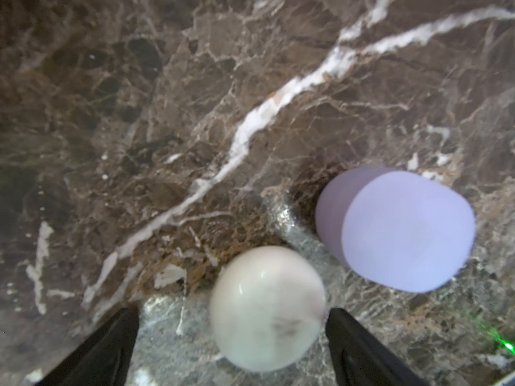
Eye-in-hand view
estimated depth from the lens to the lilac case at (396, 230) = 8.0 centimeters
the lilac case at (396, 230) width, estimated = 4.0 centimeters
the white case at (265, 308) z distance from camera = 8.3 centimeters
